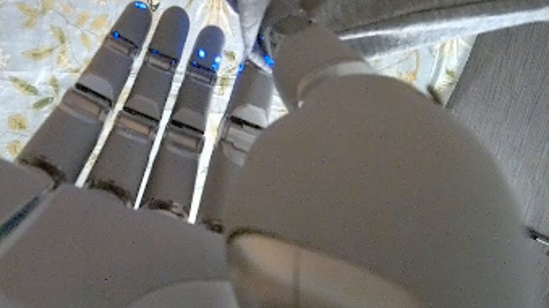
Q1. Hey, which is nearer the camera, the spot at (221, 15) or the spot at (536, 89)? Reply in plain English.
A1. In this photo, of the spot at (221, 15) and the spot at (536, 89), the one closer to the camera is the spot at (221, 15).

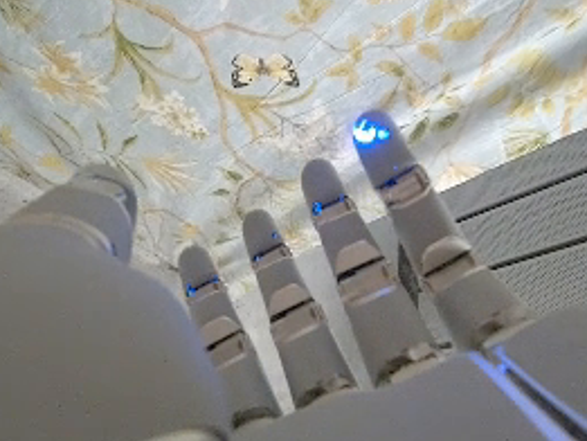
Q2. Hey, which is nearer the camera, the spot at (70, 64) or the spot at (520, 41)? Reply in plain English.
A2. In this photo, of the spot at (70, 64) and the spot at (520, 41), the one closer to the camera is the spot at (520, 41).

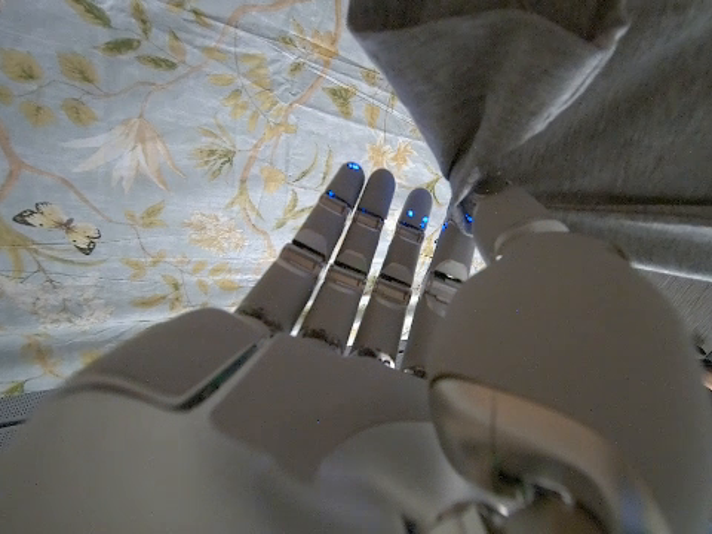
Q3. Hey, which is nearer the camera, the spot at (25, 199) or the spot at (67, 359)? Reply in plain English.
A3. In this photo, of the spot at (25, 199) and the spot at (67, 359), the one closer to the camera is the spot at (25, 199).

